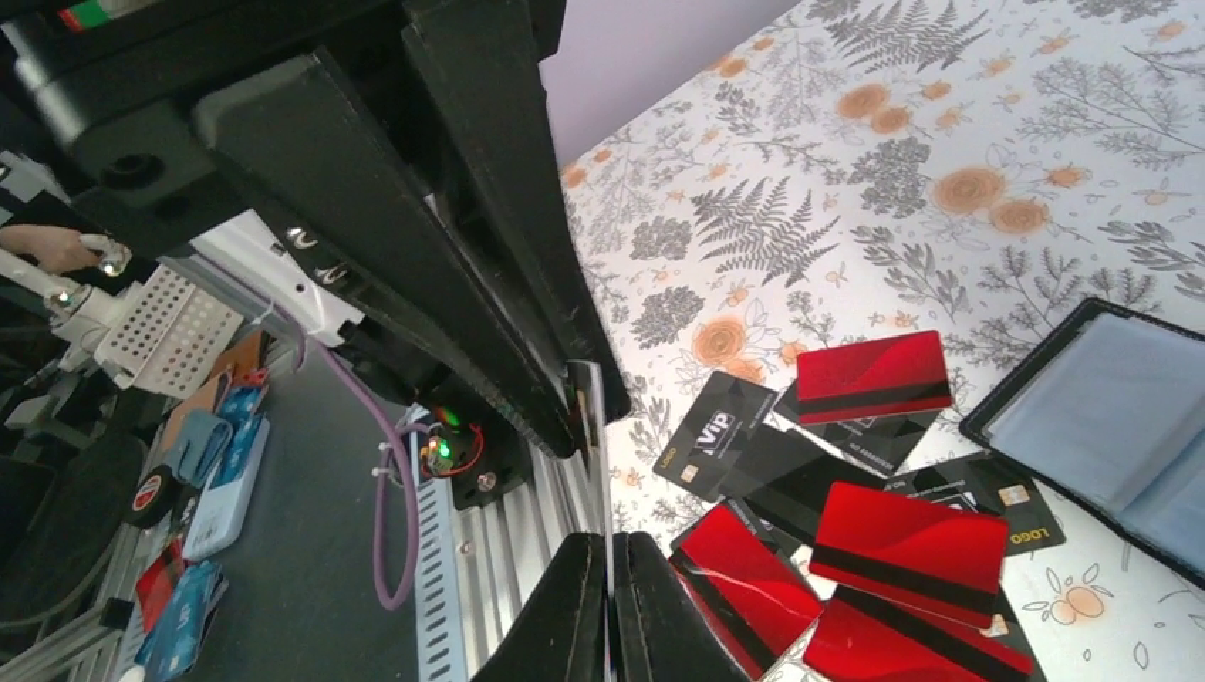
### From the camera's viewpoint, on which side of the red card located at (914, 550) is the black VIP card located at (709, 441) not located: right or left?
right

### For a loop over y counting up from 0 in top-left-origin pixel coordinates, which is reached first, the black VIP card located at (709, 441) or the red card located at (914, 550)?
the black VIP card

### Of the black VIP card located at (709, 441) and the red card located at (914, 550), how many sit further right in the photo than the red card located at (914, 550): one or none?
none

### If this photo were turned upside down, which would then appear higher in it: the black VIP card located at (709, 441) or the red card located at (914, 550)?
the red card

